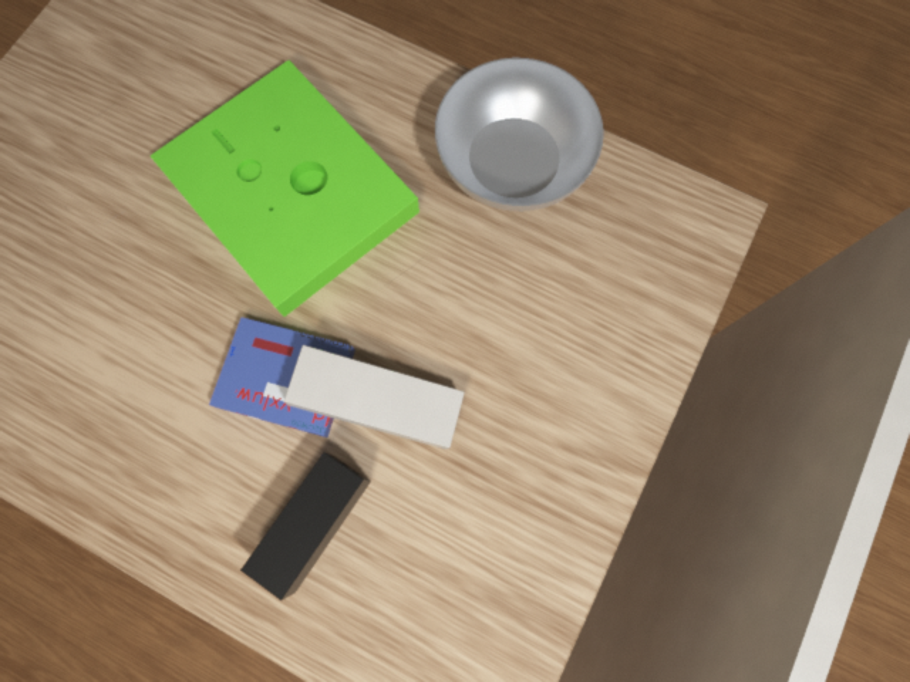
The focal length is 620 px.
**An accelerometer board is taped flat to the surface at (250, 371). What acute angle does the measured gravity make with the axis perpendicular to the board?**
0 deg

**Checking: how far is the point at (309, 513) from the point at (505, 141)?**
0.390 meters

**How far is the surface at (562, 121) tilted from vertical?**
47 deg

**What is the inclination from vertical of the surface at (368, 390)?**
81 deg

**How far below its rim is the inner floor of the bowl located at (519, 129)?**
0.046 meters

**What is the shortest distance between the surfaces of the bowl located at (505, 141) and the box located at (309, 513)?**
0.254 meters

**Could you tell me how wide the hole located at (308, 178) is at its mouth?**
0.035 meters

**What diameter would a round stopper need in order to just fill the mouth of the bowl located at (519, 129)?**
0.149 meters

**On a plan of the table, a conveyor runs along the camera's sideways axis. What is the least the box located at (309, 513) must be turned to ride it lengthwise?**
57 deg

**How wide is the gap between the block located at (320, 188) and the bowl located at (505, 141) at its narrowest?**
0.035 meters

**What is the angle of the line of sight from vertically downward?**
15 deg

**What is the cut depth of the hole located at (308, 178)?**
0.017 meters

